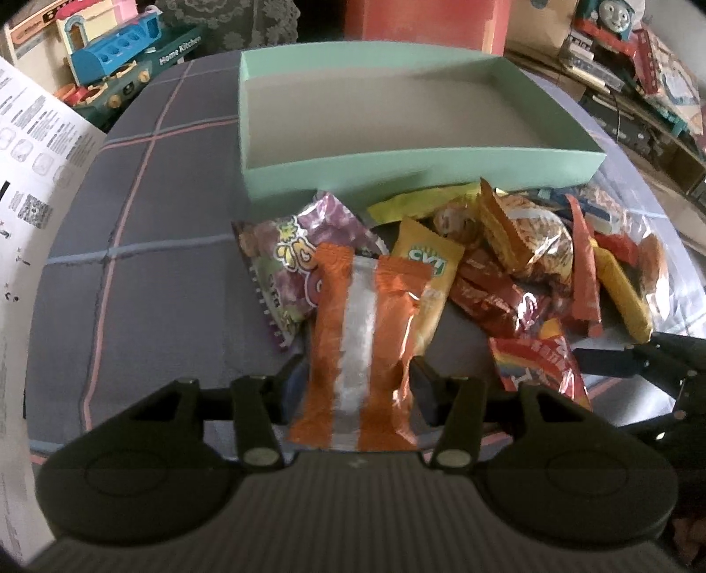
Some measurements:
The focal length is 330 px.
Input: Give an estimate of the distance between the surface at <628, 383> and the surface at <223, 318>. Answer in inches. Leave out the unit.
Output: 12.8
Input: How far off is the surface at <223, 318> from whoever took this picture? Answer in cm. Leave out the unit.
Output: 20.5
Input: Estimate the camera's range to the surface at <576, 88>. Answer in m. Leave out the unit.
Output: 0.600
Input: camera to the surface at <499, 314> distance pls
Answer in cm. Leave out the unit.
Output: 20.6
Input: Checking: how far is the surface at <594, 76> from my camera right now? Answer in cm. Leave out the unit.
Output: 55.0
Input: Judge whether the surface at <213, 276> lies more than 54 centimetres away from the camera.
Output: No.
